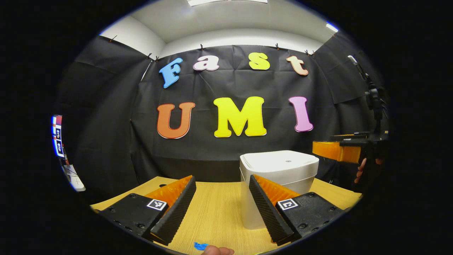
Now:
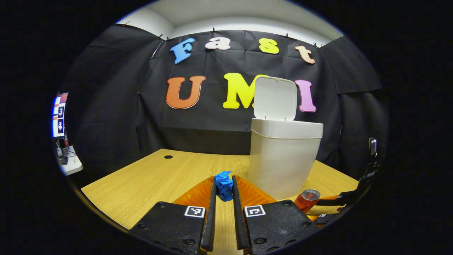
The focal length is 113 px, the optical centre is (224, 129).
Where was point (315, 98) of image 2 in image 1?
[311, 114]
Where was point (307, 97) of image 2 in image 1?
[303, 115]
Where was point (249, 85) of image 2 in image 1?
[240, 110]
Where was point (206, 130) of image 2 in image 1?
[198, 160]
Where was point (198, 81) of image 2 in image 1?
[188, 109]
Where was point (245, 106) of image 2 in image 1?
[238, 133]
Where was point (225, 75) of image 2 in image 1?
[215, 101]
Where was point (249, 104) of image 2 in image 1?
[241, 131]
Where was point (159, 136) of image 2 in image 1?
[153, 164]
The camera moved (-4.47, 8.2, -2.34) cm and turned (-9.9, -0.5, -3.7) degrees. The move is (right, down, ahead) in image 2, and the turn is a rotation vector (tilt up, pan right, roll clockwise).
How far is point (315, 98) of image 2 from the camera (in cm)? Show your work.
Same point in image 1: (311, 114)
Lens distortion: too large to triangulate
Depth ≈ 62.7 cm
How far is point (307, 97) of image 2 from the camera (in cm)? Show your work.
Same point in image 1: (303, 115)
Lens distortion: too large to triangulate
Depth ≈ 63.4 cm
